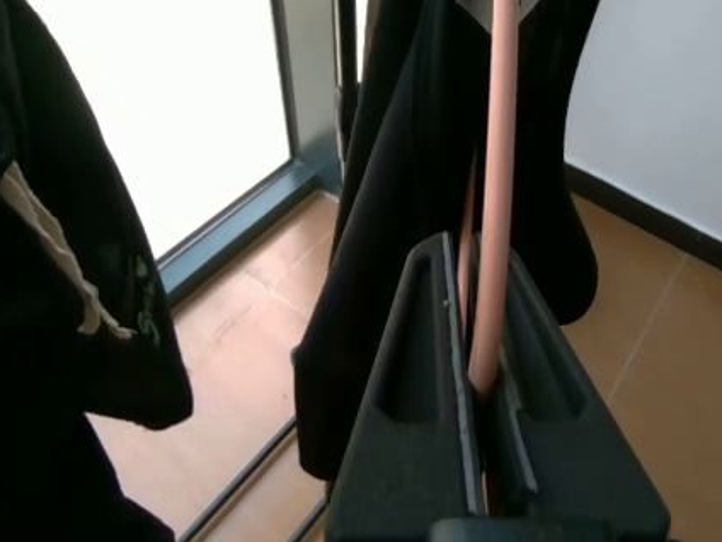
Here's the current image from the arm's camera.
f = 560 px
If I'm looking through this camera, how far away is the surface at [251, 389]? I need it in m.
about 1.280 metres
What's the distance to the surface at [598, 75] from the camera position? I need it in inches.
about 51.3 inches
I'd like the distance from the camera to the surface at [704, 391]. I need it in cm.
about 121.4 centimetres
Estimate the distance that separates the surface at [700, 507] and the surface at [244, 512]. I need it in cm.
about 93.4 centimetres
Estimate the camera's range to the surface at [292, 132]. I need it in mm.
about 1546 millimetres
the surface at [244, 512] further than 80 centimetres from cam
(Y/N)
Y
